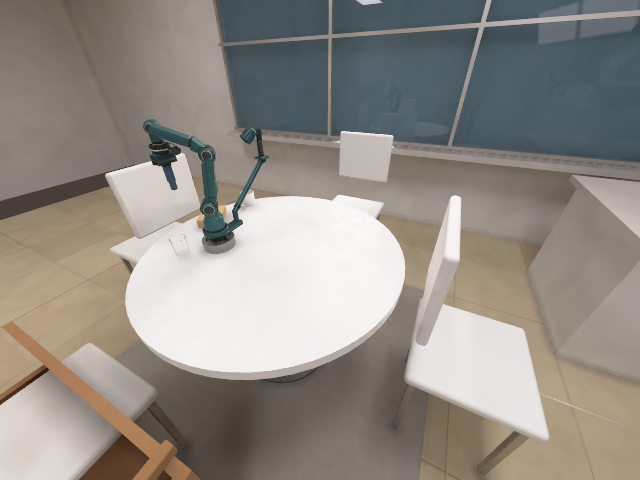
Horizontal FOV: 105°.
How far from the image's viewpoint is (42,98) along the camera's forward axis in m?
3.532

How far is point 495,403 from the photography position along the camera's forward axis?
81.2 centimetres

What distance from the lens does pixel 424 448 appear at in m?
1.107

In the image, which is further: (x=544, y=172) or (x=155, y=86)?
(x=155, y=86)

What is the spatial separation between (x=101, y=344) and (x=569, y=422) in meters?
2.620

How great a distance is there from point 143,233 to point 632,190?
2.825 meters

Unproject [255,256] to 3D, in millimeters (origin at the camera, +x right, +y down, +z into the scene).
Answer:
(-293, 75, 1117)

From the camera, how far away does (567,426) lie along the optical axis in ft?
3.844

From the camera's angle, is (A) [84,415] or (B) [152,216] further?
(B) [152,216]

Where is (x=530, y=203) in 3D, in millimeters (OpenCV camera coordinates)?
(1944, -337, 2270)

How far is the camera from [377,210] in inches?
78.11

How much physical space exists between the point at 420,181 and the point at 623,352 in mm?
1860

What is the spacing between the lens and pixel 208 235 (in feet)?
3.607

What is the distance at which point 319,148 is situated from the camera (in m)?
2.917

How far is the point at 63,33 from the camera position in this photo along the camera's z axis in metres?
3.564

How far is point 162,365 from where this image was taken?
1428 mm

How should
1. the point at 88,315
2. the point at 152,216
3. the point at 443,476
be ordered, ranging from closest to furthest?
1. the point at 443,476
2. the point at 152,216
3. the point at 88,315

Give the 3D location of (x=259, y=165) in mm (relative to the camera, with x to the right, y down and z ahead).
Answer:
(-318, -392, 1292)

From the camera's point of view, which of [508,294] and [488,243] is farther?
[488,243]

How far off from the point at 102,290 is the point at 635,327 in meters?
3.358

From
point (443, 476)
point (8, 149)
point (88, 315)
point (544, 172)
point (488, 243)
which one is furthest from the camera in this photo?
point (8, 149)

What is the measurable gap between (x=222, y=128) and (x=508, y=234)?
12.122ft

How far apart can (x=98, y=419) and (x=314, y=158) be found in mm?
2800
